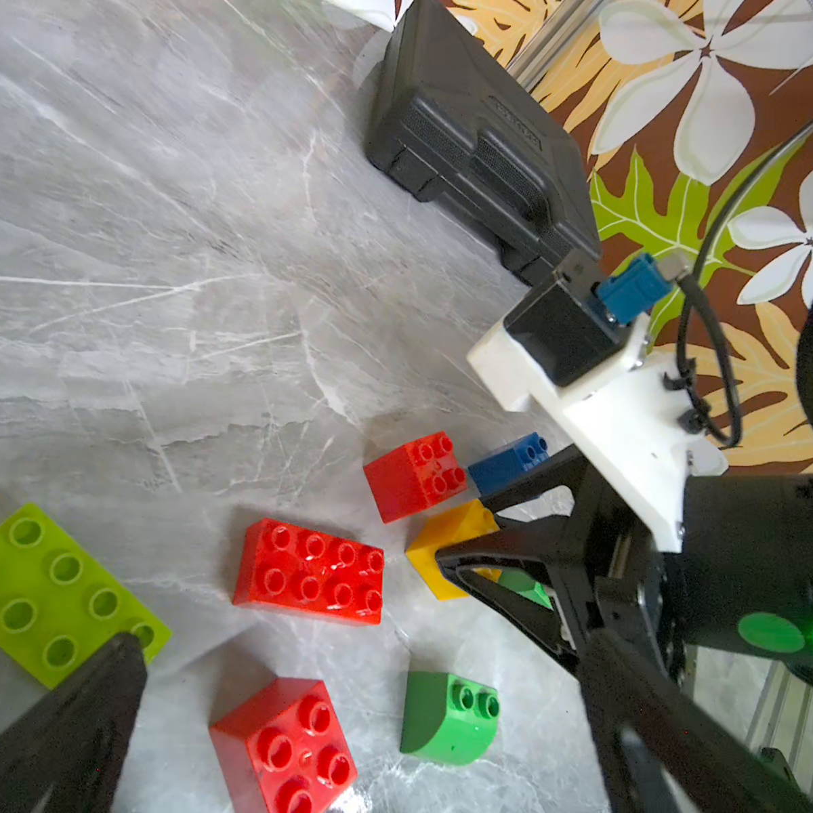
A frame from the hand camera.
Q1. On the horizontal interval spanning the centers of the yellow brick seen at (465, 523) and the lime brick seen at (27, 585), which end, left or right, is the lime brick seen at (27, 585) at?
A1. left

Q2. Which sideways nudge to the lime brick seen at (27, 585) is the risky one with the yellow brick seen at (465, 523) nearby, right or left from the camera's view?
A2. right

